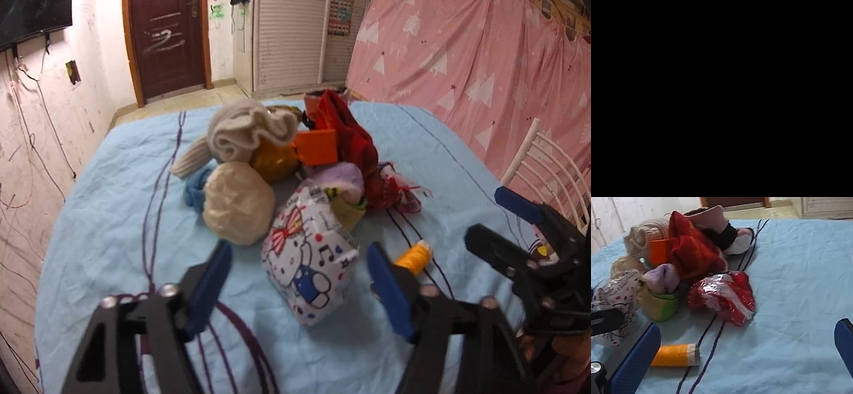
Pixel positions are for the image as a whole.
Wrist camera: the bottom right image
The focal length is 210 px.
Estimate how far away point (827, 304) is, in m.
0.19
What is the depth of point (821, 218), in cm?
212.6
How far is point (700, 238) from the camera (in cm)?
21.8
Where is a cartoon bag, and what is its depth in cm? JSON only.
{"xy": [618, 301], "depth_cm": 15.7}
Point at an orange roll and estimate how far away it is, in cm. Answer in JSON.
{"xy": [676, 354], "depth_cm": 14.3}
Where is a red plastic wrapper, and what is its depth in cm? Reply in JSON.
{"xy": [724, 296], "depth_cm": 17.5}
